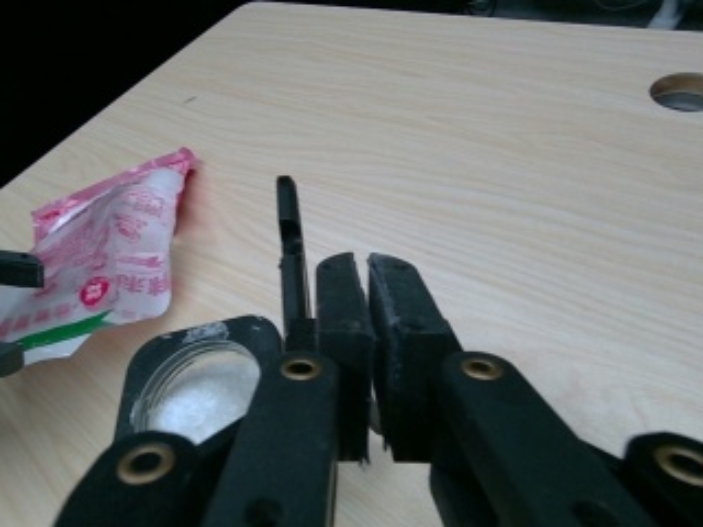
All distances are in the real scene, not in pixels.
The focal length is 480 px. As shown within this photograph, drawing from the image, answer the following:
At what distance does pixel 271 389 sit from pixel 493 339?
230 mm

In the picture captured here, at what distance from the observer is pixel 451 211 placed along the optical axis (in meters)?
0.341

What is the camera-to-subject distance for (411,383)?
0.257 ft

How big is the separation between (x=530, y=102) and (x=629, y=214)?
13.6 cm

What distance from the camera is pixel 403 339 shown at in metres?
0.077

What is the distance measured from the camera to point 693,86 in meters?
0.385

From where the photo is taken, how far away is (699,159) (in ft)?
1.075

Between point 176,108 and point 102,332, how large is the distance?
282 mm

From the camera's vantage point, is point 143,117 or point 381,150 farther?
point 143,117

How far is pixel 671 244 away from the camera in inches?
11.52

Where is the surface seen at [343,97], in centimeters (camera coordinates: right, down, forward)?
(-0.8, -15.9, 45.9)

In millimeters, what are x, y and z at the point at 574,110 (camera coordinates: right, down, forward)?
(173, -119, 382)

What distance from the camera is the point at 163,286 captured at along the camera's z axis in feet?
1.063

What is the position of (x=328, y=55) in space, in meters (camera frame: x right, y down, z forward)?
(-0.026, -0.225, 0.514)

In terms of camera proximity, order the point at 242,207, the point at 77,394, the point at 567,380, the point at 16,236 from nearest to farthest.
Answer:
the point at 567,380, the point at 77,394, the point at 242,207, the point at 16,236

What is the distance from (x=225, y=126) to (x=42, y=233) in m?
0.196

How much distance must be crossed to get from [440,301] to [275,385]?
0.239m

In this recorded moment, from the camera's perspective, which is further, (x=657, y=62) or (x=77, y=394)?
(x=657, y=62)

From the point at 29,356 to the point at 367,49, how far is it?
42.4cm

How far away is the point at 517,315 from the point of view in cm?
28.2

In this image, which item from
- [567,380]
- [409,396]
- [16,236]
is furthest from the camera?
[16,236]

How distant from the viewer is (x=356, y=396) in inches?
3.16

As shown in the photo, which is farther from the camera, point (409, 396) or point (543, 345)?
point (543, 345)
